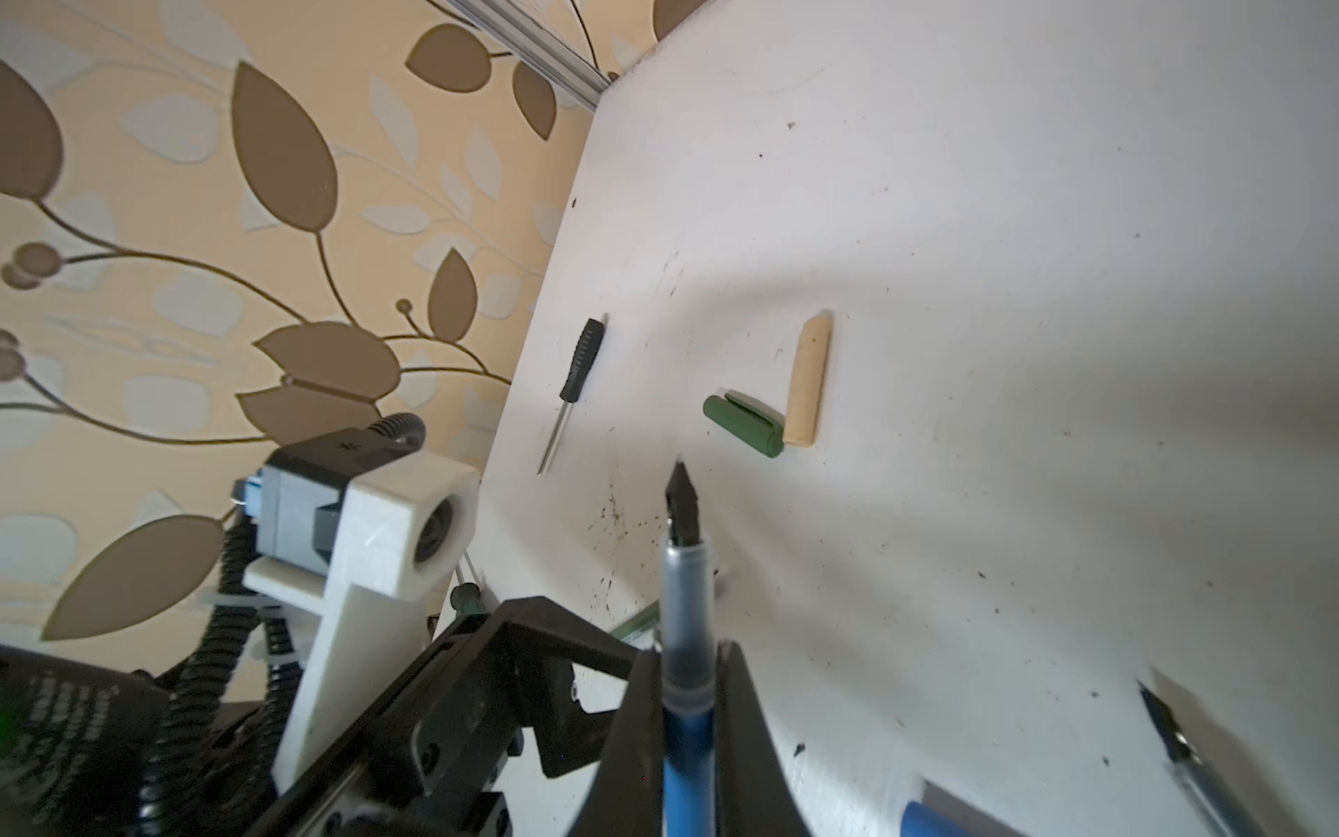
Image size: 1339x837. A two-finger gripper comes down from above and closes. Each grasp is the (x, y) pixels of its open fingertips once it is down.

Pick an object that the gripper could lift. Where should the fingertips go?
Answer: [[780, 385], [844, 382]]

